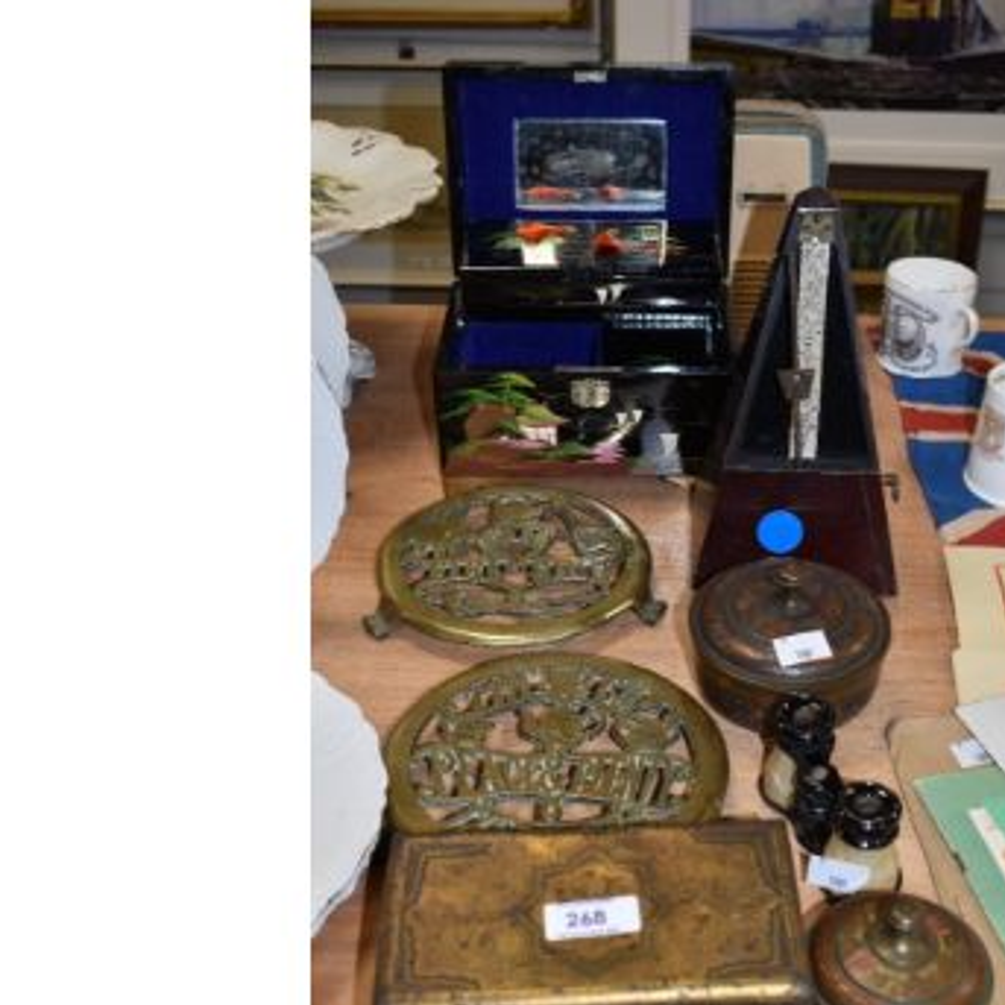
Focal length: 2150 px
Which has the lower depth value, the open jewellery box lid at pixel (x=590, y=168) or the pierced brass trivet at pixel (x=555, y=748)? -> The pierced brass trivet
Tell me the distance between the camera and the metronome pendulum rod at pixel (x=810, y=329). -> 1160 mm
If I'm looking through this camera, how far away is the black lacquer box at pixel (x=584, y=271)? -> 1352 mm
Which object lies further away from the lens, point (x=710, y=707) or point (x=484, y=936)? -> Point (x=710, y=707)
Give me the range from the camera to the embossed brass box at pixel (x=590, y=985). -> 905 mm
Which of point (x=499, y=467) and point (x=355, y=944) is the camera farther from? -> Point (x=499, y=467)
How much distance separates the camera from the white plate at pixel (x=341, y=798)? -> 995 mm
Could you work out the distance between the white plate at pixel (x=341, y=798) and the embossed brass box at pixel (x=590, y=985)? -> 165 mm
